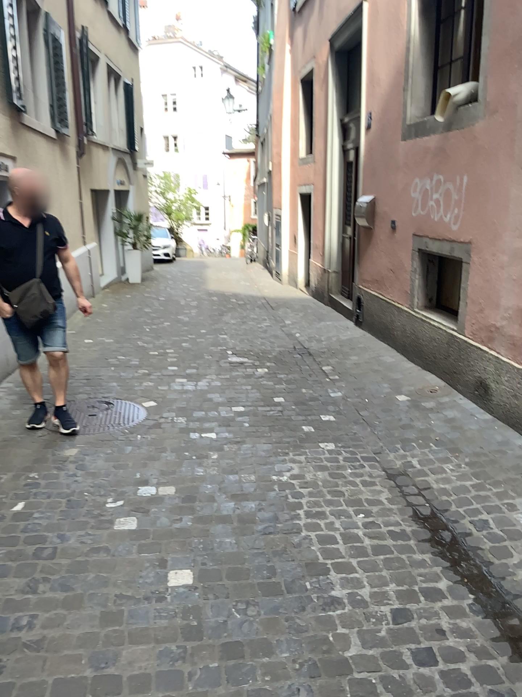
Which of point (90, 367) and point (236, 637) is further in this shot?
point (90, 367)

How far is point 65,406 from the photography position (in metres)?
3.96

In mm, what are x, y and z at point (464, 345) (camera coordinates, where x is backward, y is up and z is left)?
(-4125, -35, -1463)

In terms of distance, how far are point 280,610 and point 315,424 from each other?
1788 millimetres

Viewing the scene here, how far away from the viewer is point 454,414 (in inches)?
150

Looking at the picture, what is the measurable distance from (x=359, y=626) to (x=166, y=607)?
2.23ft

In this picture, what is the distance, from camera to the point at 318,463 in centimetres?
323

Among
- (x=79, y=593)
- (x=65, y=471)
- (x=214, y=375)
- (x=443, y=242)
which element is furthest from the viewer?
(x=214, y=375)

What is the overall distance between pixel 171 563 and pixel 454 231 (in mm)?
3059

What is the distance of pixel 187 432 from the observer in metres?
3.60

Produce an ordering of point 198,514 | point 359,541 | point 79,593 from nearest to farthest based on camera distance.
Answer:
point 79,593 → point 359,541 → point 198,514

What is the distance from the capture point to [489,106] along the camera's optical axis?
365 cm

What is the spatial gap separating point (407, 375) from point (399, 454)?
4.69ft

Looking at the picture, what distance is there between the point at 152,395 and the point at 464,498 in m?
2.35

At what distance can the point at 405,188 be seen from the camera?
4996mm

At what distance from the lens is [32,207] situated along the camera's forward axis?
3449 mm

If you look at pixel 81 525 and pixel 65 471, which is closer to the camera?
pixel 81 525

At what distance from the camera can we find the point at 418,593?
2160mm

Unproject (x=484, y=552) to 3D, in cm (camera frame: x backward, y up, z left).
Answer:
(-239, -87, -93)

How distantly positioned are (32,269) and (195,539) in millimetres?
1954

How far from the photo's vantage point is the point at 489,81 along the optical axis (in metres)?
3.62

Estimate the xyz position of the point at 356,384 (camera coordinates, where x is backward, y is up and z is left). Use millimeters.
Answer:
(-4523, -336, -753)

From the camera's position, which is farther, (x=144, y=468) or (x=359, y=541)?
(x=144, y=468)
